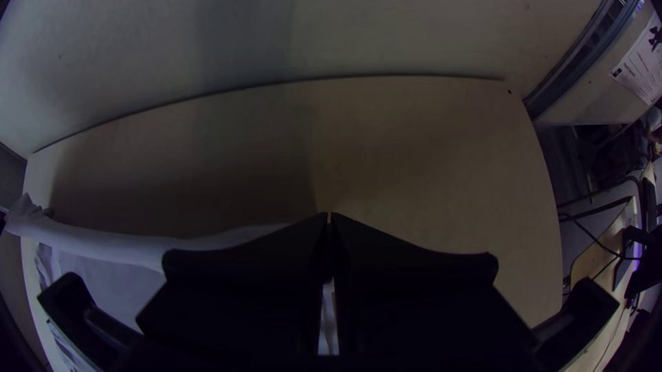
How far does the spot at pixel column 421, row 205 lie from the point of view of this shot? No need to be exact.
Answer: 8 inches
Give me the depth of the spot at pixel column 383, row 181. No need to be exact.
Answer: 8 inches
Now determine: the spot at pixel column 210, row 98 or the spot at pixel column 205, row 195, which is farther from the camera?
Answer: the spot at pixel column 210, row 98
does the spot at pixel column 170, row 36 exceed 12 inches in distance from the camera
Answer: no
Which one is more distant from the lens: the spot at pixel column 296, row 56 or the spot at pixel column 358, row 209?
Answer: the spot at pixel column 296, row 56
